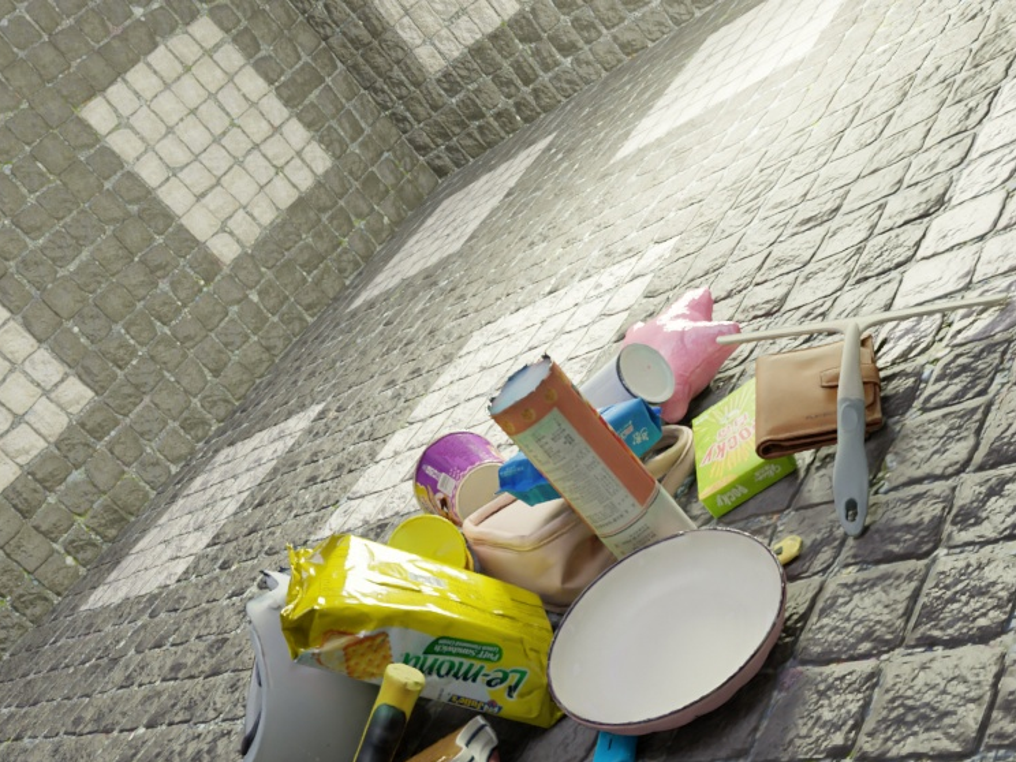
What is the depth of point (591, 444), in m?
0.98
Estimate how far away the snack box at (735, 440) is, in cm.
112.1
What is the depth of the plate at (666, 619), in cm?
91.9
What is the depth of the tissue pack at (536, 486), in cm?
111.4
